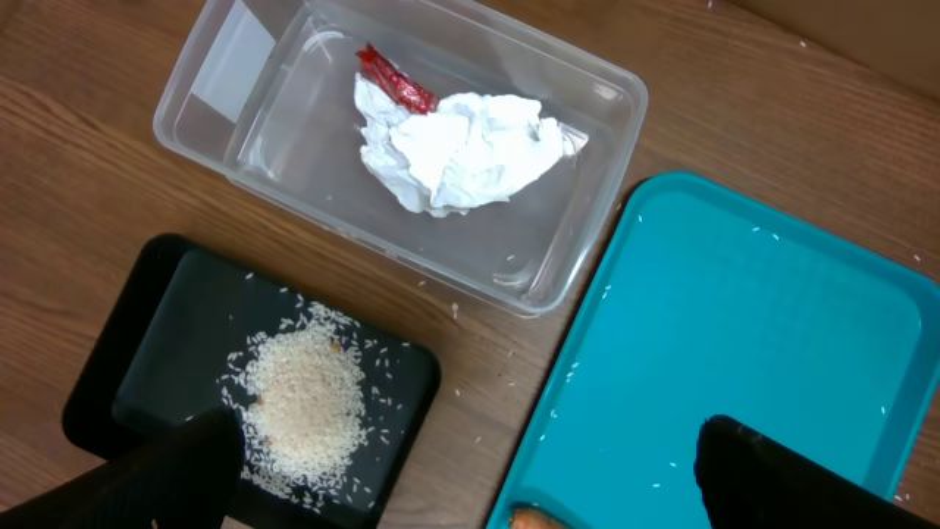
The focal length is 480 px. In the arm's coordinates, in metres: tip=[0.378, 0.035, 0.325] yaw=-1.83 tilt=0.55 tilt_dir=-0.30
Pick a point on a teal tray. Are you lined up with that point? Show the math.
Teal tray: at (764, 338)
Spot straight below the gripper: (459, 336)
Error right in the image ≈ 0.271 m
Error up in the image ≈ 0.001 m
Image right, in the arm's axes = (cos(yaw), sin(yaw)) = (cos(-1.83), sin(-1.83)) = (-0.256, -0.967)
Image up, in the arm's axes = (-sin(yaw), cos(yaw)) = (0.967, -0.256)
Move = error right × image right + error up × image up = 0.271 × (-0.256, -0.967) + 0.001 × (0.967, -0.256) = (-0.068, -0.262) m
New position = tip + move = (0.378, 0.035) + (-0.068, -0.262) = (0.310, -0.227) m
Distance to move = √((-0.068)² + (-0.262)²) = 0.271 m
Lined up (within 0.02 m)? 0.271 ≥ 0.02, so no
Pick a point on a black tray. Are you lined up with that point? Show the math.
Black tray: at (110, 375)
Spot straight below the gripper: (459, 336)
Error right in the image ≈ -0.300 m
Error up in the image ≈ -0.037 m
Image right, in the arm's axes = (cos(yaw), sin(yaw)) = (cos(-1.83), sin(-1.83)) = (-0.256, -0.967)
Image up, in the arm's axes = (-sin(yaw), cos(yaw)) = (0.967, -0.256)
Move = error right × image right + error up × image up = -0.300 × (-0.256, -0.967) + (-0.037) × (0.967, -0.256) = (0.041, 0.300) m
New position = tip + move = (0.378, 0.035) + (0.041, 0.300) = (0.419, 0.335) m
Distance to move = √(0.041² + 0.300²) = 0.303 m
Lined up (within 0.02 m)? 0.303 ≥ 0.02, so no
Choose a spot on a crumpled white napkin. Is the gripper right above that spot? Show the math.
Crumpled white napkin: at (461, 147)
Spot straight below the gripper: (459, 336)
Error right in the image ≈ -0.001 m
Error up in the image ≈ 0.156 m
Image right, in the arm's axes = (cos(yaw), sin(yaw)) = (cos(-1.83), sin(-1.83)) = (-0.256, -0.967)
Image up, in the arm's axes = (-sin(yaw), cos(yaw)) = (0.967, -0.256)
Move = error right × image right + error up × image up = -0.001 × (-0.256, -0.967) + 0.156 × (0.967, -0.256) = (0.151, -0.039) m
New position = tip + move = (0.378, 0.035) + (0.151, -0.039) = (0.529, -0.004) m
Distance to move = √(0.151² + (-0.039)²) = 0.156 m
Lined up (within 0.02 m)? 0.156 ≥ 0.02, so no
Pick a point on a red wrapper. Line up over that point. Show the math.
Red wrapper: at (394, 77)
Spot straight below the gripper: (459, 336)
Error right in the image ≈ -0.058 m
Error up in the image ≈ 0.215 m
Image right, in the arm's axes = (cos(yaw), sin(yaw)) = (cos(-1.83), sin(-1.83)) = (-0.256, -0.967)
Image up, in the arm's axes = (-sin(yaw), cos(yaw)) = (0.967, -0.256)
Move = error right × image right + error up × image up = -0.058 × (-0.256, -0.967) + 0.215 × (0.967, -0.256) = (0.223, 0.001) m
New position = tip + move = (0.378, 0.035) + (0.223, 0.001) = (0.601, 0.036) m
Distance to move = √(0.223² + 0.001²) = 0.223 m
Lined up already (within 0.02 m)? 0.223 ≥ 0.02, so no
